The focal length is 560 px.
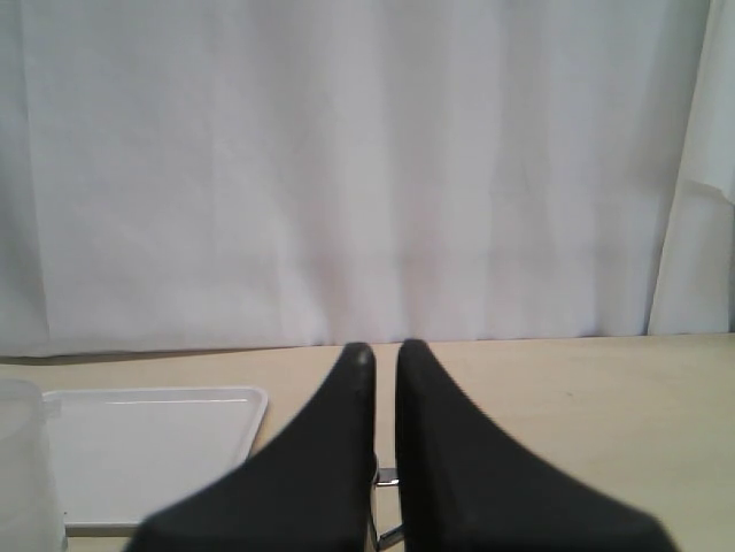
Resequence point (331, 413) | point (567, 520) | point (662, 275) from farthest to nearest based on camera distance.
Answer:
point (662, 275) → point (331, 413) → point (567, 520)

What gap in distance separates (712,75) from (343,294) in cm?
47.8

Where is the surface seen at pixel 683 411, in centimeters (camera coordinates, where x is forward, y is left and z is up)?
(55.8, -31.0, -15.4)

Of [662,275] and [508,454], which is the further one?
[662,275]

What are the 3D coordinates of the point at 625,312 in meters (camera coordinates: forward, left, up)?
(0.725, -0.329, -0.075)

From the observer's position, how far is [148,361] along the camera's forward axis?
68.9 cm

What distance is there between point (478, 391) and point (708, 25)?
464 millimetres

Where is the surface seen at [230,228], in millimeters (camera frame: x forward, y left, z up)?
(659, 158, 29)

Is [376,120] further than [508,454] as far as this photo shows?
Yes

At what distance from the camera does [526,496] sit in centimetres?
6.1

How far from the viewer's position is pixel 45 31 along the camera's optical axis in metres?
0.581

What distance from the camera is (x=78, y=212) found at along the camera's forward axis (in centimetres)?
64.4

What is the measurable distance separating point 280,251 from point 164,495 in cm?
29.4

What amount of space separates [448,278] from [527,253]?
10.1cm

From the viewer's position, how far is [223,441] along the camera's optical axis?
530 mm

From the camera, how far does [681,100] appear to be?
25.38 inches

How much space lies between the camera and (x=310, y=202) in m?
0.655

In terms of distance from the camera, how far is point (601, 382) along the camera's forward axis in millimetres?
614

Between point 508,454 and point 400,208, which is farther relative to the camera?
point 400,208

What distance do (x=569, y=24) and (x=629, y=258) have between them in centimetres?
28.6

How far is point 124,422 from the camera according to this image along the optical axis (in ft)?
1.848

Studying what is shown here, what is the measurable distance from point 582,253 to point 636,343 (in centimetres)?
13.2

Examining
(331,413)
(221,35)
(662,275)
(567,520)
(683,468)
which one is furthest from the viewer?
(662,275)
